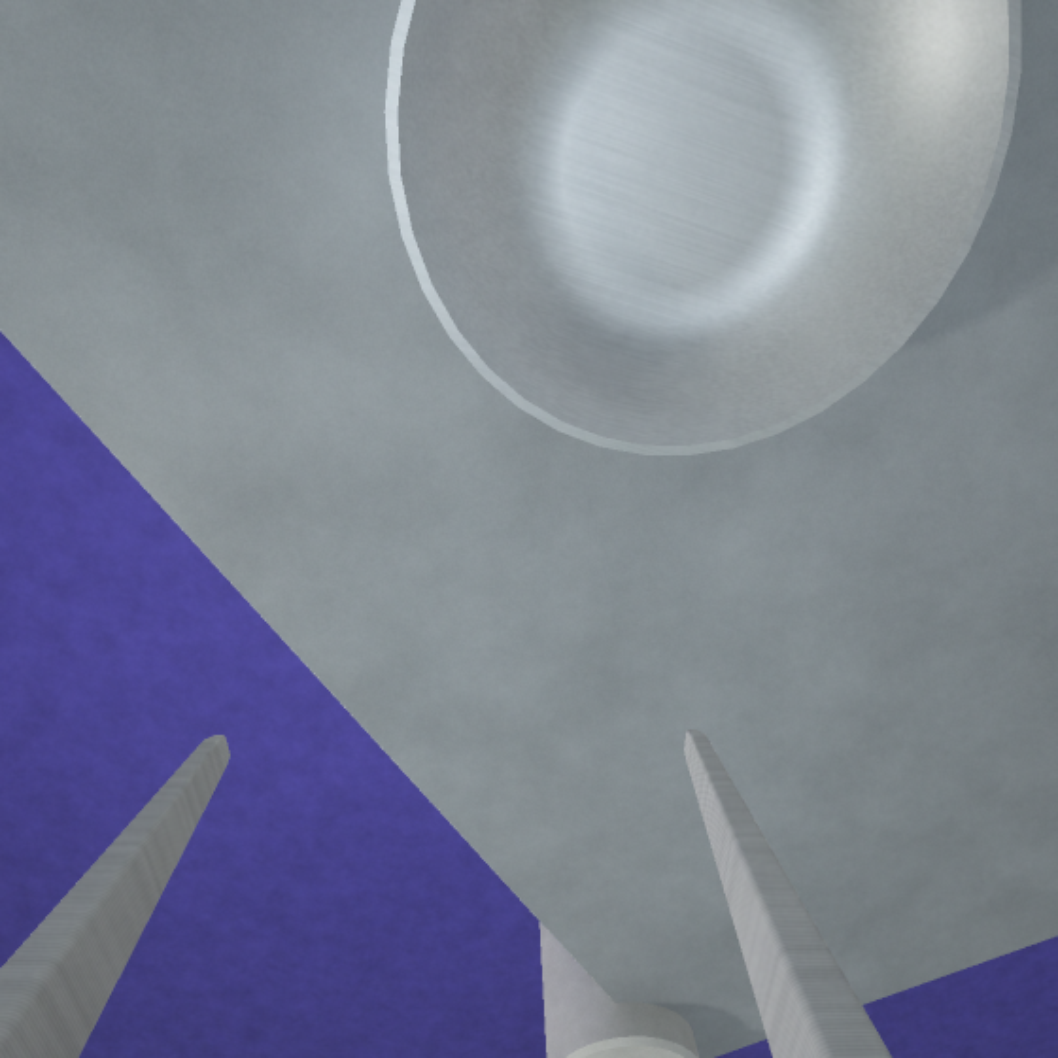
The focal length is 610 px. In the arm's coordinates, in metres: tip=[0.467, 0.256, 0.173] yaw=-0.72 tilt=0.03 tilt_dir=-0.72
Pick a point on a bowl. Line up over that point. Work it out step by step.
Bowl: at (692, 197)
Going straight down, the gripper lands at: (483, 473)
Offset right in the picture ≈ 0.066 m
Offset up in the picture ≈ 0.087 m
Picture right, in the arm's axes = (cos(yaw), sin(yaw)) = (cos(-0.72), sin(-0.72)) = (0.752, -0.659)
Picture up, in the arm's axes = (-sin(yaw), cos(yaw)) = (0.659, 0.752)
Move = offset right × picture right + offset up × picture up = 0.066 × (0.752, -0.659) + 0.087 × (0.659, 0.752) = (0.107, 0.022) m
New position = tip + move = (0.467, 0.256) + (0.107, 0.022) = (0.574, 0.278) m
Length of the move = √(0.107² + 0.022²) = 0.109 m
Lined up already (within 0.02 m)? 0.109 ≥ 0.02, so no
